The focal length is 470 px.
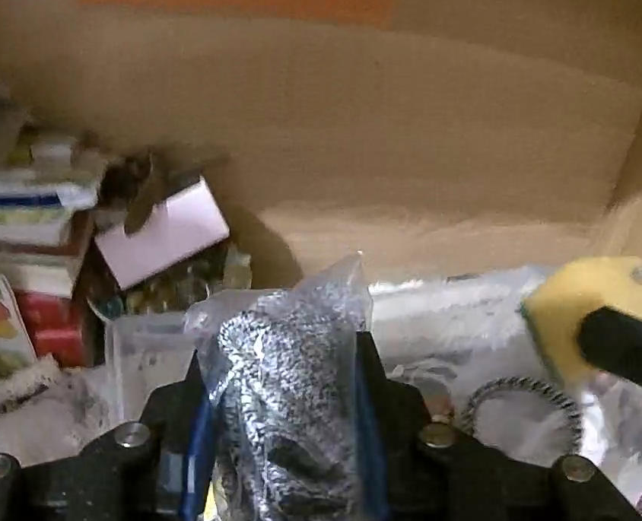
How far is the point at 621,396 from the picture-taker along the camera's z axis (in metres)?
0.212

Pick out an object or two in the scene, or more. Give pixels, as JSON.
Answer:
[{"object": "clear plastic bin", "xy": [138, 347]}]

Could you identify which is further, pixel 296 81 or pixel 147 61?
pixel 296 81

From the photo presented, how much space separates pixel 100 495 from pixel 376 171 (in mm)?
323

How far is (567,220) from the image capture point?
1.506 feet

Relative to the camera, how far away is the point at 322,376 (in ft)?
0.339

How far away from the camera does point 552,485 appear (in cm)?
6.9

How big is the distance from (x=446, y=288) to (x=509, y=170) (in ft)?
0.414

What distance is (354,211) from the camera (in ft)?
1.221

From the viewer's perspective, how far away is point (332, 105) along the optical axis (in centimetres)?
31.3

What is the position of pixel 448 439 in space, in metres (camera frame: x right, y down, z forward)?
(0.024, 0.033, 0.079)

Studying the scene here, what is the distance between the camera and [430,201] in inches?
15.34

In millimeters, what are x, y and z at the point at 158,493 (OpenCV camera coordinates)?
(-27, 41, 70)

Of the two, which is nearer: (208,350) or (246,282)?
(208,350)

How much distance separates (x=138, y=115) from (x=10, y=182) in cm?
11.4

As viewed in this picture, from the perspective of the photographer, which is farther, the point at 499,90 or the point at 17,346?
the point at 499,90

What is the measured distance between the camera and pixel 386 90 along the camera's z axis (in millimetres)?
318

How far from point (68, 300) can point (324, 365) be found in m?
0.176
